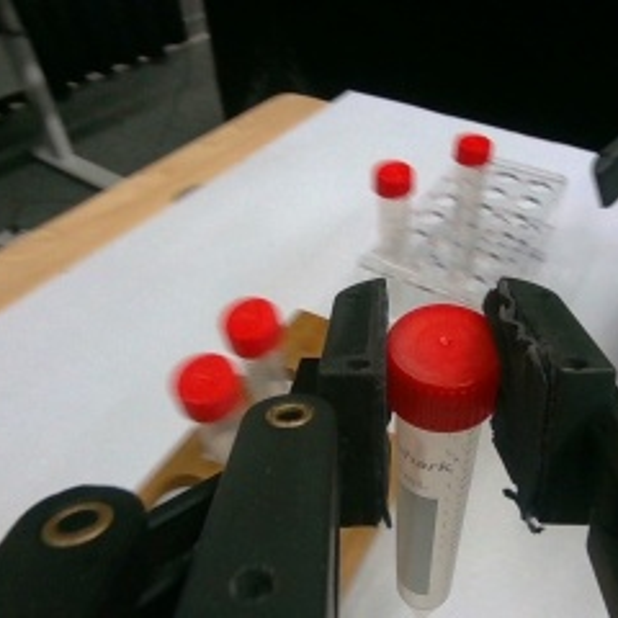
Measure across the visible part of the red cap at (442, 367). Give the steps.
True size ≈ 2.0 cm
Edge pixels: (442, 305), (442, 431)
Size in pixels = 431 − 305 = 126 px
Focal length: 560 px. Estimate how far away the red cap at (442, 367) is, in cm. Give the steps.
Distance = focal length × true size ÷ size in pixels = 560 × 2.0 ÷ 126 = 8.9 cm
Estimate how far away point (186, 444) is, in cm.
21.2
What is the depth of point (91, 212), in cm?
51.2
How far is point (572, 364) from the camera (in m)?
0.073
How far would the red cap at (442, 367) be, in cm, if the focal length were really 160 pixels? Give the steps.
Distance = focal length × true size ÷ size in pixels = 160 × 2.0 ÷ 126 = 2.5 cm
